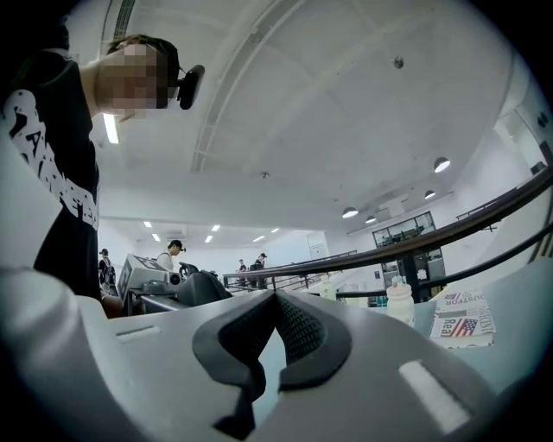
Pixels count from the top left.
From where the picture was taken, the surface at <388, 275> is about 5.945 m away.
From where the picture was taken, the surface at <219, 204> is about 3.060 m away.
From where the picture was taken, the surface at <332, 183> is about 4.361 m away.
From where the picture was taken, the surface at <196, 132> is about 1.895 m away.
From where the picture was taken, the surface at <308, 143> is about 2.818 m away.
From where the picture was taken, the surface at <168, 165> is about 2.319 m away.
